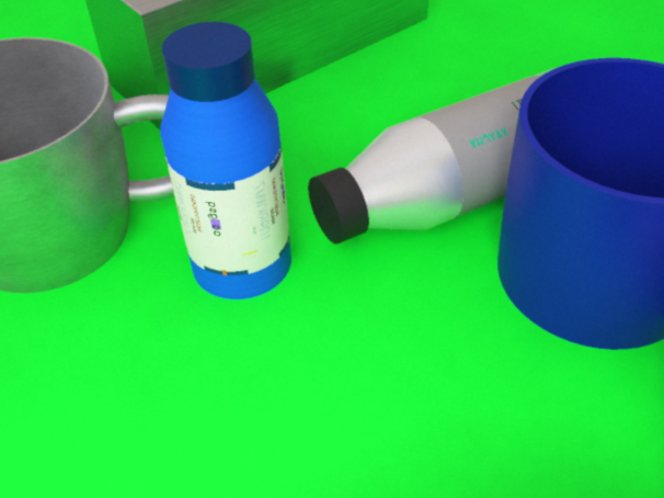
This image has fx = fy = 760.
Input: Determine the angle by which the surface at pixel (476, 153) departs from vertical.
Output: Around 45°
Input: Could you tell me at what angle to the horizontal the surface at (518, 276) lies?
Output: Around 88°
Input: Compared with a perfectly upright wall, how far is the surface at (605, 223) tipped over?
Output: Around 0°
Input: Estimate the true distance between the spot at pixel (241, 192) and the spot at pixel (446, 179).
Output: Around 8.8 centimeters
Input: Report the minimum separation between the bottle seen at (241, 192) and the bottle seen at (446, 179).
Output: Around 1.3 centimeters
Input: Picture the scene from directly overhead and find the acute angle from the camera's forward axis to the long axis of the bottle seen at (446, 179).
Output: Around 63°
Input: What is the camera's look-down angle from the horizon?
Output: Around 46°
